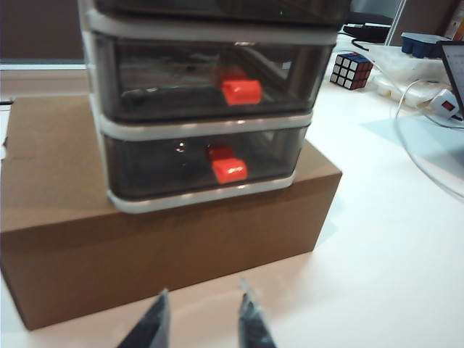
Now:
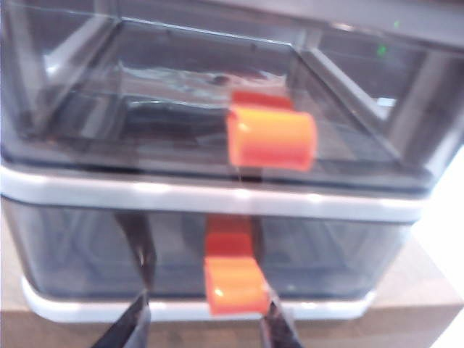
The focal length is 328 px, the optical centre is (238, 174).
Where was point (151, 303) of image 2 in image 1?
[185, 194]
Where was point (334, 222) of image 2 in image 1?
[269, 133]
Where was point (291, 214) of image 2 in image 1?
[248, 131]
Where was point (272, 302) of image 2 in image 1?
on the gripper
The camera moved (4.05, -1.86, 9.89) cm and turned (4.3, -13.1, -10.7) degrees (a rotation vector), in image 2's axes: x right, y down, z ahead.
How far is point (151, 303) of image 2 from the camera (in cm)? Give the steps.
Match in image 1: (185, 194)
Lens distortion: small
Without the rotation = (185, 194) rotated by (-4.3, 13.1, 10.7) degrees = (255, 215)
Disparity in x = 255 - 151 = 104 px
Pixels from centre = 255 - 238 = 17 px
Depth = (focal length * move right - pixels from centre * move ahead) / disparity = (328 * 4.05 - 17 * 9.89) / 104 = (1328.4 - 168.13) / 104 = 1160.27 / 104 = 11.2 cm
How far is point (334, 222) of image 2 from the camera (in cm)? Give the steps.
Match in image 1: (269, 133)
Lens distortion: small
Without the rotation = (269, 133) rotated by (-4.3, 13.1, 10.7) degrees = (352, 170)
Disparity in y = 170 - 222 = -52 px
Pixels from centre = 170 - 174 = -4 px
Depth = (focal length * move down - pixels from centre * move ahead) / disparity = (328 * (-1.86) - (-4) * 9.89) / (-52) = (-610.08 - (-39.56)) / (-52) = -570.52 / (-52) = 11.0 cm
